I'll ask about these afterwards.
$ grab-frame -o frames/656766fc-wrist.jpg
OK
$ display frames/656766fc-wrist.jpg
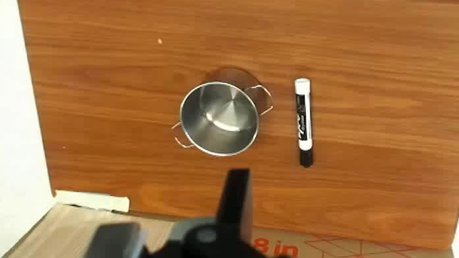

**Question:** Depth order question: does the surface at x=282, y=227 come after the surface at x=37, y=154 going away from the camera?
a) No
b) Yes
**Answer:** a) No

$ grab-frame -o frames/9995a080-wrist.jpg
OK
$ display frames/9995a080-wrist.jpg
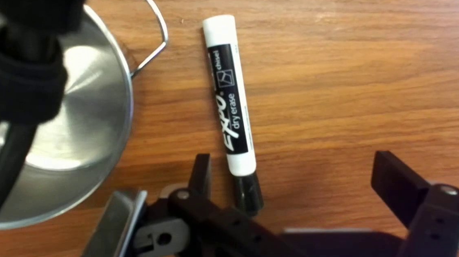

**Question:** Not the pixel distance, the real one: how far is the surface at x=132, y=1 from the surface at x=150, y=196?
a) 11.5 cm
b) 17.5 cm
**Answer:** a) 11.5 cm

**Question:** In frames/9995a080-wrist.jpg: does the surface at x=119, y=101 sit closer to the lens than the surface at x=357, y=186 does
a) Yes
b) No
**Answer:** a) Yes

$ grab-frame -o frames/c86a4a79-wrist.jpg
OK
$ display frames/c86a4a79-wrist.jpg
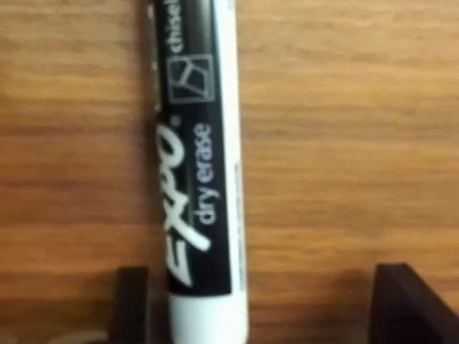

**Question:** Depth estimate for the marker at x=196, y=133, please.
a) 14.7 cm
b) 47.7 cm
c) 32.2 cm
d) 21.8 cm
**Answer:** a) 14.7 cm

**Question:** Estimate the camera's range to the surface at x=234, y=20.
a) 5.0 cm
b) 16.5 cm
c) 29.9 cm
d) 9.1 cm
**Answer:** b) 16.5 cm

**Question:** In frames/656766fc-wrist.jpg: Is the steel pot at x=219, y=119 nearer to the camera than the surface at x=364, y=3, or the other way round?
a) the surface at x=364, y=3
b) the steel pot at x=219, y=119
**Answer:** a) the surface at x=364, y=3

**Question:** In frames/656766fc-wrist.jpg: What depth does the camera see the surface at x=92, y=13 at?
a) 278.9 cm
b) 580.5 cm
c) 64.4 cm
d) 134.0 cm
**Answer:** c) 64.4 cm

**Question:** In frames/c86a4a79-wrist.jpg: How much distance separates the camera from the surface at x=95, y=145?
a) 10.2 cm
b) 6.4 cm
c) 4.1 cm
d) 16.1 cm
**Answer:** d) 16.1 cm

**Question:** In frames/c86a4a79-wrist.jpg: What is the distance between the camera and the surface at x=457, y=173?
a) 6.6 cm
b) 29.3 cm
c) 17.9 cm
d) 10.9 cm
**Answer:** c) 17.9 cm

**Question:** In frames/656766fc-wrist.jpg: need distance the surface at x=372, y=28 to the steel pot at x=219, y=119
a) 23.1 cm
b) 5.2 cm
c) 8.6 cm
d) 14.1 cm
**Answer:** a) 23.1 cm

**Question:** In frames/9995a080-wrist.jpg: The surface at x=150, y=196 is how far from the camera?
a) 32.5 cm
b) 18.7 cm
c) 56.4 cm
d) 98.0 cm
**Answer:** b) 18.7 cm

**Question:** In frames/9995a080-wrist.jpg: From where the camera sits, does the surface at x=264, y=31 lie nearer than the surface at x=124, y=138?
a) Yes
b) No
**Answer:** b) No

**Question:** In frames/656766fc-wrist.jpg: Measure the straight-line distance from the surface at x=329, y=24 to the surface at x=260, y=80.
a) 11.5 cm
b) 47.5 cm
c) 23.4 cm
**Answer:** a) 11.5 cm

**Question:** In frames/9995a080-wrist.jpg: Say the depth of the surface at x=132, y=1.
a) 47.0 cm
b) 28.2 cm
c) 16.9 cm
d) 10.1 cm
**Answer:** c) 16.9 cm

